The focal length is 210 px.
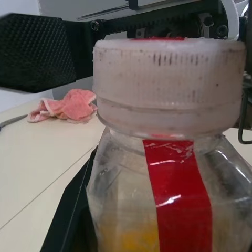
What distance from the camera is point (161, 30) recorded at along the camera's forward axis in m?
0.10

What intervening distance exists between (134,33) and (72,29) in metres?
0.03

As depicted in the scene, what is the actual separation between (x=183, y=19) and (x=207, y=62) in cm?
4.3

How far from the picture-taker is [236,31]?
8.9 cm

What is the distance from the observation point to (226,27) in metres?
0.09

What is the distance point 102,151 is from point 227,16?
0.08 metres

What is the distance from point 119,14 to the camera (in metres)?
0.10

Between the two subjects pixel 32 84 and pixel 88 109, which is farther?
pixel 88 109

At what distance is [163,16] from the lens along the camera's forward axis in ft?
0.31

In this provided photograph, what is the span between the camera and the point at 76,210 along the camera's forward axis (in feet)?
0.20

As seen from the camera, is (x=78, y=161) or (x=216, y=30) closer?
(x=216, y=30)

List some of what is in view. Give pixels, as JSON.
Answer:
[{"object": "cap", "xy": [169, 87]}]

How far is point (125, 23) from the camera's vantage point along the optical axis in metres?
0.10

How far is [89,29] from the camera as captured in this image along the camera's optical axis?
10.0 cm

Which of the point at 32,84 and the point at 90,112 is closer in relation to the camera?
the point at 32,84

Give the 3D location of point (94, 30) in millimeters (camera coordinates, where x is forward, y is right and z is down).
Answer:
(102, -15, -47)

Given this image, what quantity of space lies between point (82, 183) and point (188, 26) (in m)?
0.08

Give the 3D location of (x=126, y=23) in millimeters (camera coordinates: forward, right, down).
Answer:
(102, 0, -50)
